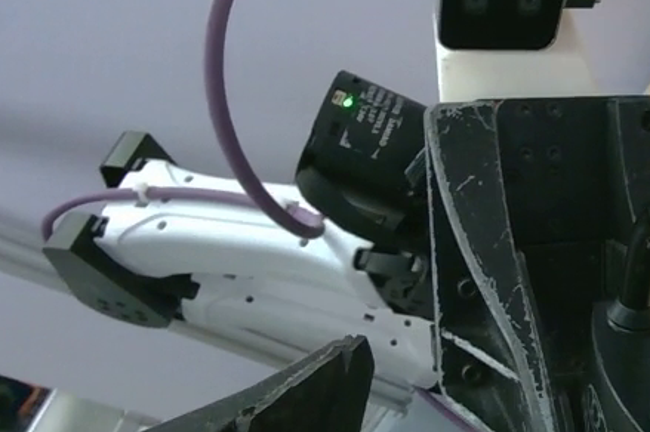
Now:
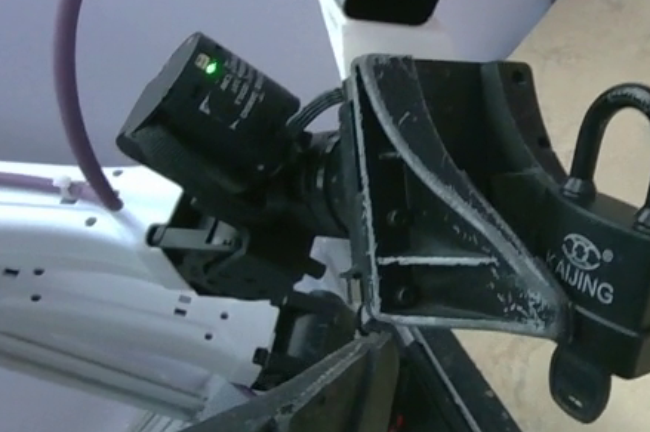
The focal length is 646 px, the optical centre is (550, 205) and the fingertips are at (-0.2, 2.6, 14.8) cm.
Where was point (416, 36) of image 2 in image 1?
[536, 62]
